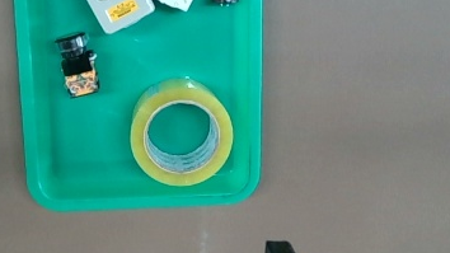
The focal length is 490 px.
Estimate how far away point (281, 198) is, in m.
0.60
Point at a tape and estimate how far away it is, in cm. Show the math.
Pixel: (176, 169)
Endpoints: (181, 79), (181, 184)
Apparent size = 184 - 79 = 105 px
Physical size ≈ 11.5 cm
Depth = focal length · physical size / apparent size = 490 · 11.5 / 105 = 53.7 cm
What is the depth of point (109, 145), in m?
0.58
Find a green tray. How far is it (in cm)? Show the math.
Pixel: (81, 168)
Endpoints: (19, 61), (261, 52)
Apparent size = √((261 - 19)² + (61 - 52)²) = 242 px
Physical size ≈ 26.2 cm
Depth = focal length · physical size / apparent size = 490 · 26.2 / 242 = 53.0 cm
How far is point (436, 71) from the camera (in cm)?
57.8
